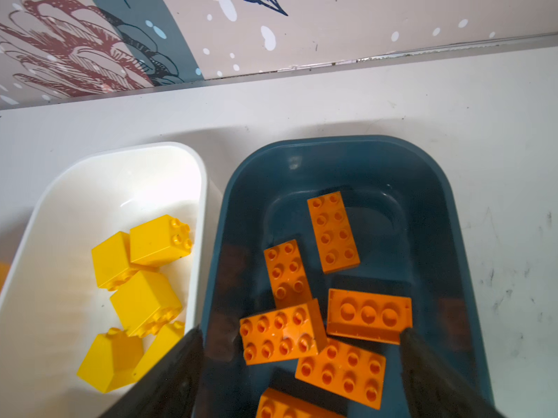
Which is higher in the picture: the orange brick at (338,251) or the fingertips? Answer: the orange brick at (338,251)
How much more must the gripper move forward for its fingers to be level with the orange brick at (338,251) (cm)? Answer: 10.1
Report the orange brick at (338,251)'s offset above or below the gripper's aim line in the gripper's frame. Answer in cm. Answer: down 3.3
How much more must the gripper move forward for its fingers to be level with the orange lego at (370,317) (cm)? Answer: 6.7
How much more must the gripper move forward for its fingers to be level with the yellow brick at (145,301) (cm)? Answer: 8.0
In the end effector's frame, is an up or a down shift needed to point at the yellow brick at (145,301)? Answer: down
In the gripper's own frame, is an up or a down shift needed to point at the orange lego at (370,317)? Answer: down
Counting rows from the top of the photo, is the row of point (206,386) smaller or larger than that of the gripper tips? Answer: larger
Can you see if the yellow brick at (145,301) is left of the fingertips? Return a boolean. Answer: true
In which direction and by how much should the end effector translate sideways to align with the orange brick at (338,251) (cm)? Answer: right 3.1
